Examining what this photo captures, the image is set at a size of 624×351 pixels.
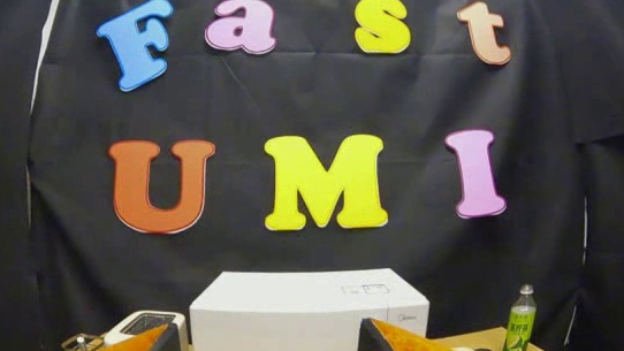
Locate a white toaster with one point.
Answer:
(141, 325)

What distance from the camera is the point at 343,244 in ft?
3.33

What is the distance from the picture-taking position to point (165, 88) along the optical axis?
1029 millimetres

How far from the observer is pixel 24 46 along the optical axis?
2.794 feet

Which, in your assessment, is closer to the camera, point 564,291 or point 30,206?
point 30,206

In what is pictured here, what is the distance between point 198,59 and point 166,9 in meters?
0.26

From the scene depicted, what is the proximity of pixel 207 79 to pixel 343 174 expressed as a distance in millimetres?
517

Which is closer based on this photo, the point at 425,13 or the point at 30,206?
the point at 30,206

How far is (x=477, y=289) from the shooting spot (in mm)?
1008

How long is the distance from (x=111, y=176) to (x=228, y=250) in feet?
1.40

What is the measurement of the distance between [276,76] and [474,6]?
0.81 m

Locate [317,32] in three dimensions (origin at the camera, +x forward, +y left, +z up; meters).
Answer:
(1.089, -0.024, 0.514)

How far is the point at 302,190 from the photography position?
1.03 meters

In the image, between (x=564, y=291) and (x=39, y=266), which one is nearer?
(x=39, y=266)

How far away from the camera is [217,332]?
0.54 m

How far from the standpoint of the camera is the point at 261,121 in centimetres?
104.6

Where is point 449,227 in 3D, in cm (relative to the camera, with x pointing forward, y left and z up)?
(101.8, -40.5, -17.2)

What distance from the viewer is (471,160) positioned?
1043mm
